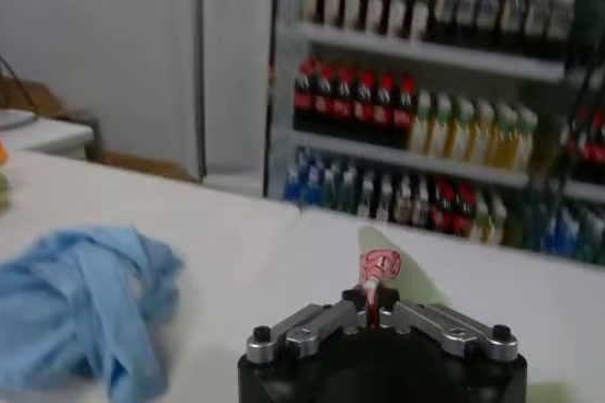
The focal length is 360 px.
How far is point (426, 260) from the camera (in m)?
0.557
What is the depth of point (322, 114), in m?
1.304
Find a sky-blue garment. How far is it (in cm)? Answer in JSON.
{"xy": [88, 286], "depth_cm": 31.2}
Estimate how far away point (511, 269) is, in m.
0.566
